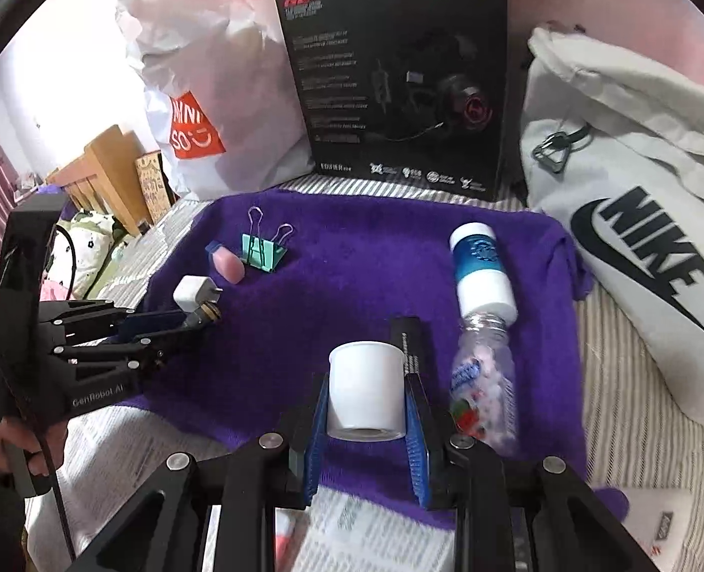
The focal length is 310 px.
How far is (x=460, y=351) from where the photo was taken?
16.4 centimetres

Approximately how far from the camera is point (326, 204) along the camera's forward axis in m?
0.267

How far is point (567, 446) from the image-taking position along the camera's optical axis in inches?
4.32

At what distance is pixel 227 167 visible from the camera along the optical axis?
12.39 inches

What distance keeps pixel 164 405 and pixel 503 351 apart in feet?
0.781

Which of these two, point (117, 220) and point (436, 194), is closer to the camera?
point (436, 194)

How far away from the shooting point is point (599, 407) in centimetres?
14.3

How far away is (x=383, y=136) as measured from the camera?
0.287 metres

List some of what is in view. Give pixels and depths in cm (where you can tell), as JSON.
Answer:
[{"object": "clear plastic bottle", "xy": [484, 383]}, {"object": "white cup-like jar", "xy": [366, 389], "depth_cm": 9.8}, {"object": "purple towel", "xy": [360, 273], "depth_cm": 24.3}]

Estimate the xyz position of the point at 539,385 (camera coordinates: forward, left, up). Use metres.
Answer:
(0.158, -0.115, -0.061)

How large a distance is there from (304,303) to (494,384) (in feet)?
0.490

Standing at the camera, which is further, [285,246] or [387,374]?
[285,246]

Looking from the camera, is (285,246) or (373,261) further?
(285,246)

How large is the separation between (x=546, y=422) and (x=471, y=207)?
0.166 m

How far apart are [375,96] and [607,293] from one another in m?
0.275

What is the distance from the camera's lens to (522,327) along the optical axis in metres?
0.188

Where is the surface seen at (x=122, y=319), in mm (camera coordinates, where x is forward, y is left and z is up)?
(188, 177, -22)

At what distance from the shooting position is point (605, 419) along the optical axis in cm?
13.6
